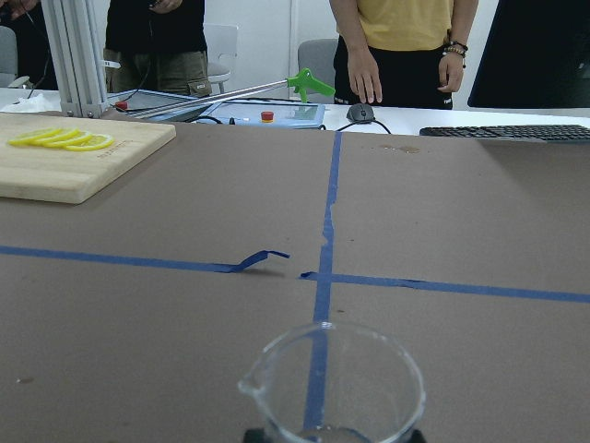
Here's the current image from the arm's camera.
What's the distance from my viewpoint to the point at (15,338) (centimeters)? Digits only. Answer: 24.8
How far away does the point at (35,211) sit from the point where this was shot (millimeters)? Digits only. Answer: 390
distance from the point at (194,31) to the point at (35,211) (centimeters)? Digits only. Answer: 140.3
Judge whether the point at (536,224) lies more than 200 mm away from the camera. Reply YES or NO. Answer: YES
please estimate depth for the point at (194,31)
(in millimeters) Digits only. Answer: 1599
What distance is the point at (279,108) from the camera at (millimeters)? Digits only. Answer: 1121
